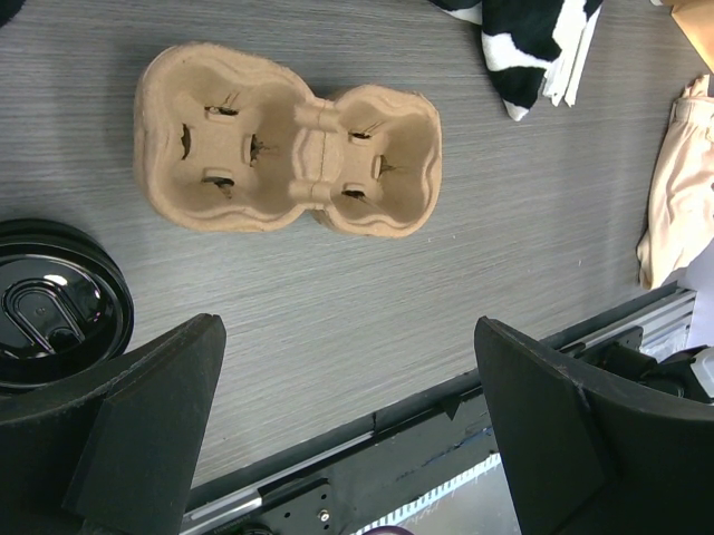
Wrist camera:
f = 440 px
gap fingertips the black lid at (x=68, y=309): 181 millimetres
